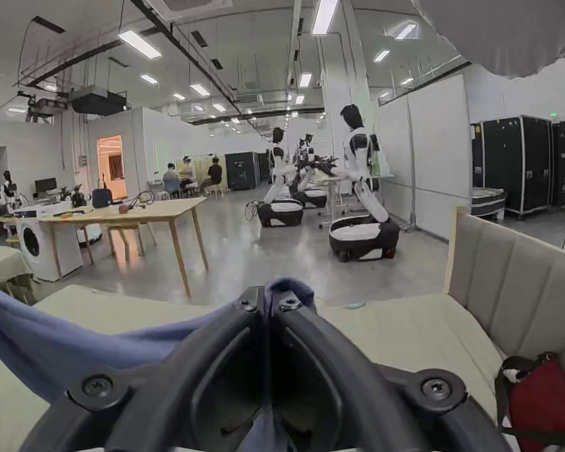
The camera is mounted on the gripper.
Compute the depth of the spot at (285, 246) in camera coordinates. [feet] Digits only.
9.9
Estimate the camera's range to the spot at (167, 186). [feet] Digits only.
19.4
Distance, the spot at (400, 299) to the spot at (176, 120) (feet)? Digits only.
27.9
Assess if the spot at (400, 299) is at a larger distance from the camera than the spot at (140, 39).
No
Depth to the spot at (422, 330), please. [feet] Digits only.
2.3
